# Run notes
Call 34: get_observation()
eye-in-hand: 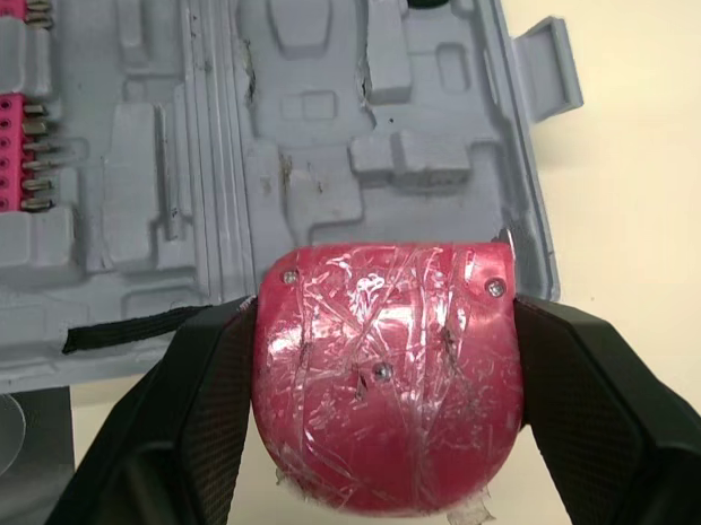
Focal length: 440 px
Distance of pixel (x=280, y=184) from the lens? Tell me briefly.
Approximately 0.170 meters.
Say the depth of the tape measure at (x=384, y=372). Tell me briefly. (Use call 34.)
Around 0.089 meters.
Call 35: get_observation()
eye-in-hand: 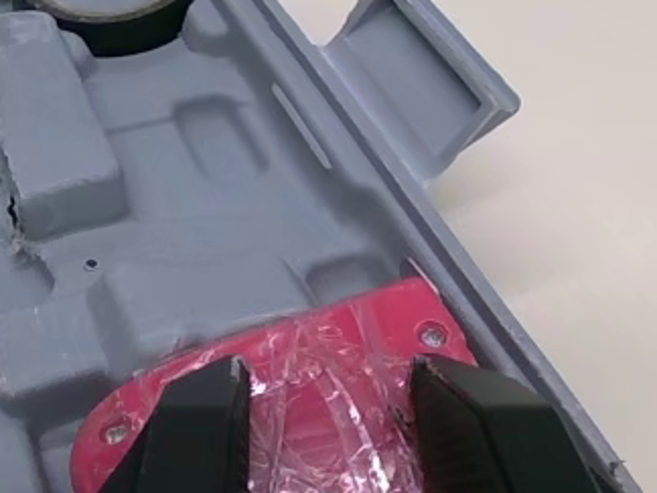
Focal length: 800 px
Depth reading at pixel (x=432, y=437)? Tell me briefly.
I'd estimate 0.093 meters.
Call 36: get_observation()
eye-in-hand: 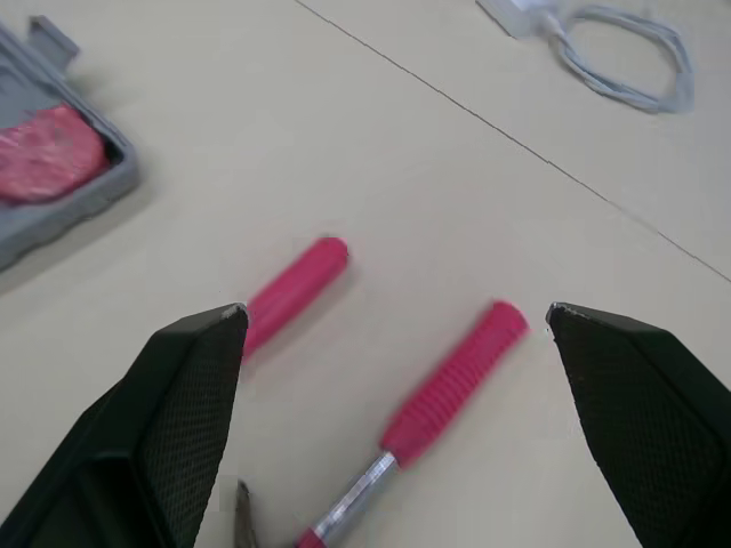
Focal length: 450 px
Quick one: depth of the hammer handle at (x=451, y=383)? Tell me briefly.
Somewhere near 0.211 meters.
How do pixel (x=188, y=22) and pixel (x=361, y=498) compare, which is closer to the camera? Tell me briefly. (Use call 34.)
Pretty sure it's pixel (x=361, y=498).
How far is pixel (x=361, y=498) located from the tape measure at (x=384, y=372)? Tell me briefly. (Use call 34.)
Just about 0.024 meters.
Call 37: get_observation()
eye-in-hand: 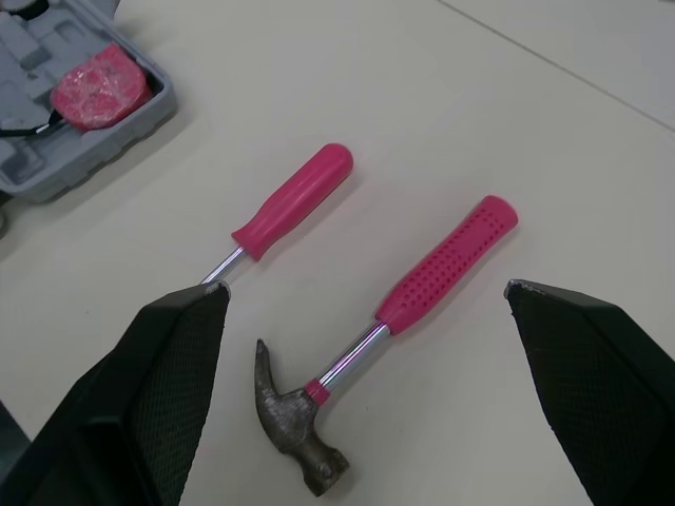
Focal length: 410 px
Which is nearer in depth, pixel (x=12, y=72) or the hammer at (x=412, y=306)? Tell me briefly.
The hammer at (x=412, y=306) is closest.
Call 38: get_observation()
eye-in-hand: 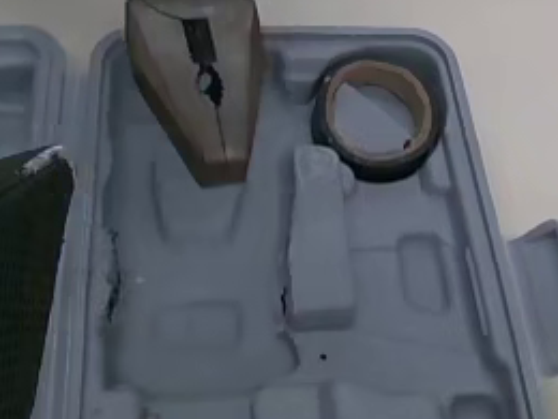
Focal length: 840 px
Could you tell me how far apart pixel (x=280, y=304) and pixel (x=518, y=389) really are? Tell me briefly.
roughly 0.068 meters
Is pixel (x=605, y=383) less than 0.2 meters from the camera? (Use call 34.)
Yes.
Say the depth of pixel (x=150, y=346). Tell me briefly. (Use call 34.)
Depth: 0.152 meters.
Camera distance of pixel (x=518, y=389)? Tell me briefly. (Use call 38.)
Roughly 0.227 meters.
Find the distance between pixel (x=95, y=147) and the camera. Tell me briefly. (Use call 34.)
It's roughly 0.177 meters from the lens.
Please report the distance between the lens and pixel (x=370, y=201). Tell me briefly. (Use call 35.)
It's 0.139 meters away.
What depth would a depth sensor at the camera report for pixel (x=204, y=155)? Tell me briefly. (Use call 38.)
0.148 meters, roughly.
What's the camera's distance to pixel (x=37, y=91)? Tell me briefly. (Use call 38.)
Roughly 0.252 meters from the viewpoint.
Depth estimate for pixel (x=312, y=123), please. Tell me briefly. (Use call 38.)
Around 0.269 meters.
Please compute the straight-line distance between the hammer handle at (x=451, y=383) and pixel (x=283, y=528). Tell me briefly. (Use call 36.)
I'd say 0.096 meters.
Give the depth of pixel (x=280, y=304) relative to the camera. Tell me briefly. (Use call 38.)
Its depth is about 0.245 meters.
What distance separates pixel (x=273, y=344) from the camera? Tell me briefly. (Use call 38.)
I'd estimate 0.240 meters.
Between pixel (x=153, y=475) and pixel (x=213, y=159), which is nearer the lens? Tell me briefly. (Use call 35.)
Pretty sure it's pixel (x=153, y=475).
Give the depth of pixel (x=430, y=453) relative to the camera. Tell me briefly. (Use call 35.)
Somewhere near 0.094 meters.
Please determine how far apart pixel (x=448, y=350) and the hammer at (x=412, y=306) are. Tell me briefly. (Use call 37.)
It comes to 0.031 meters.
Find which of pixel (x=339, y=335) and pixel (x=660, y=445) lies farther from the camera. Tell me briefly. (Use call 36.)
Pixel (x=339, y=335) is the farther one.
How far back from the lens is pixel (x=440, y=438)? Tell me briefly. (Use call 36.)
I'd estimate 0.211 meters.
